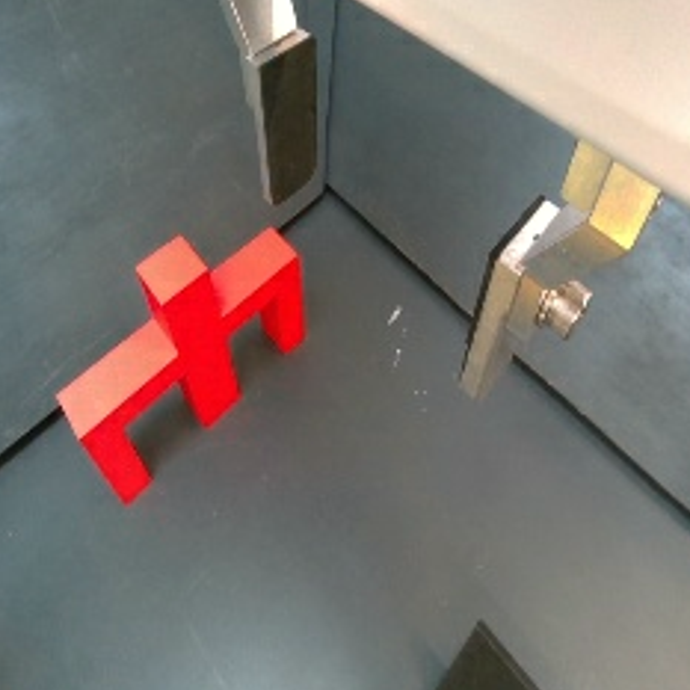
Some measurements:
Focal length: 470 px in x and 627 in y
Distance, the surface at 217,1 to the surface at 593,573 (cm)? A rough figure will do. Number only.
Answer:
42
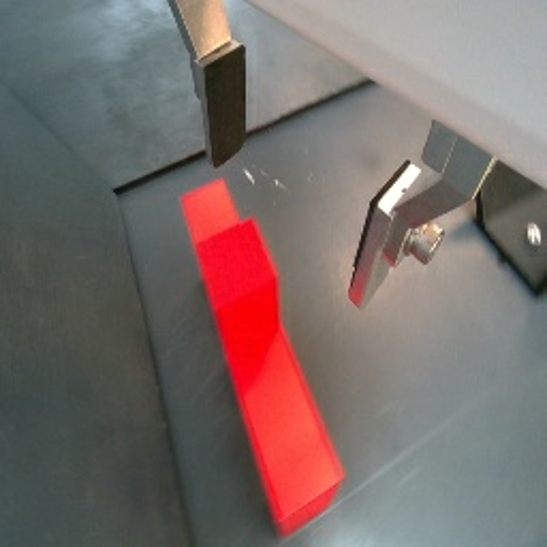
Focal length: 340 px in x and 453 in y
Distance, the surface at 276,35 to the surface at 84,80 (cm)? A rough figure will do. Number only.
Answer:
18
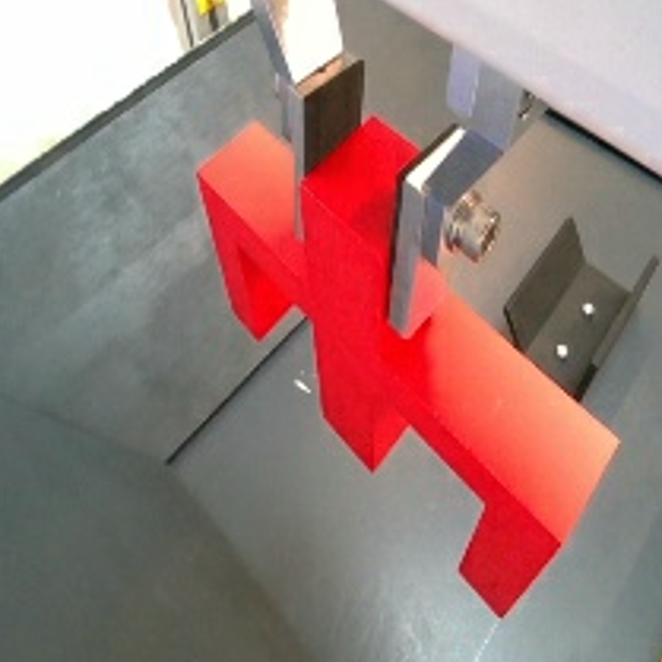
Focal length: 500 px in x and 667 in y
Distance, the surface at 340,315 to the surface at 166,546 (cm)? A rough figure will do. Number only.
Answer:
24
